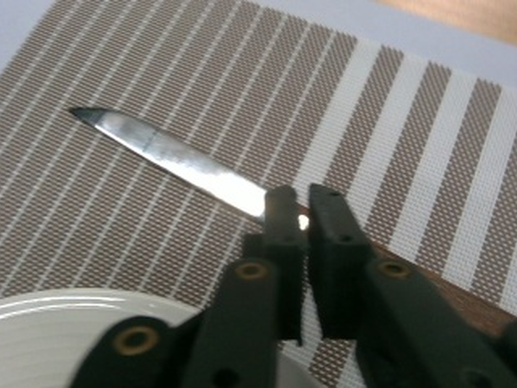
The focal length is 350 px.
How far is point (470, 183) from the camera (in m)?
0.14
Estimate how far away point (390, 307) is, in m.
0.06
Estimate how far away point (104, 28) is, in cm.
17.4
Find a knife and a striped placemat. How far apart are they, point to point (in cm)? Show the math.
Knife: at (168, 159), depth ≈ 15.2 cm
Striped placemat: at (443, 152), depth ≈ 14.8 cm
Offset in the image plane ≈ 11.7 cm
Depth offset = 15.2 − 14.8 = 0.4 cm
Distance = √(offset in the image plane² + depth offset²) = √(11.7² + 0.4²) = 11.7 cm
